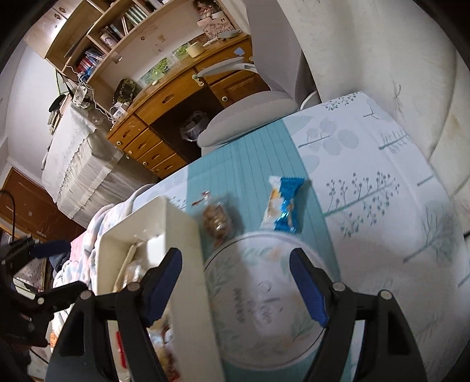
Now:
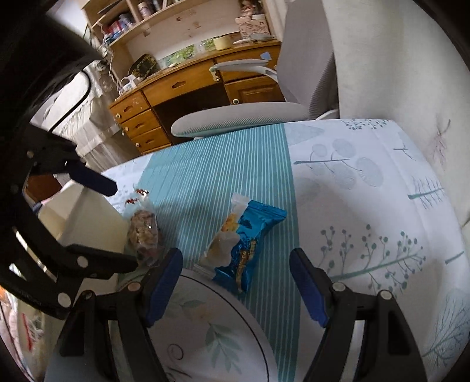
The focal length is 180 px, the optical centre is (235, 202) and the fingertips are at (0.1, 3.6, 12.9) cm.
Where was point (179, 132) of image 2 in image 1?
[207, 145]
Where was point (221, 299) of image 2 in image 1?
[282, 239]
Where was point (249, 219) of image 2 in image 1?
[284, 188]
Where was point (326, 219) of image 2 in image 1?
[327, 176]
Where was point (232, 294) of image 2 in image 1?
[287, 234]
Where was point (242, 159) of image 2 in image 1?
[262, 152]
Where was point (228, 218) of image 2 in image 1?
[272, 191]
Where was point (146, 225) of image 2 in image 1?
[219, 213]
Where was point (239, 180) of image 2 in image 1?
[267, 167]
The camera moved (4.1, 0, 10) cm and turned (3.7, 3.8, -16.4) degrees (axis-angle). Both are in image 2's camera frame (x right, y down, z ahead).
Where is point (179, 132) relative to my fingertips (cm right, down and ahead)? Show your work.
In image 1: (207, 145)
Lens distortion: too large to triangulate
Depth by eye ≈ 27.3 cm
Right of the camera ≈ -9.4 cm
Down from the camera ≈ -11.6 cm
Offset = (right, down, depth) - fingertips = (-9.4, -11.6, 27.3) - (0.1, 3.6, 12.9) = (-9.5, -15.2, 14.4) cm
Would the fingertips close on that exact spot? no
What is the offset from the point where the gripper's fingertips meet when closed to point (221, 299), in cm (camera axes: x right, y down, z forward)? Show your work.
In image 1: (282, 239)
Lens distortion: too large to triangulate
Depth by eye ≈ 13.1 cm
Right of the camera ≈ -1.2 cm
Down from the camera ≈ 7.8 cm
Offset = (right, down, depth) - fingertips = (-1.2, 7.8, 13.1) - (0.1, 3.6, 12.9) = (-1.3, 4.2, 0.2) cm
Would the fingertips close on that exact spot? no
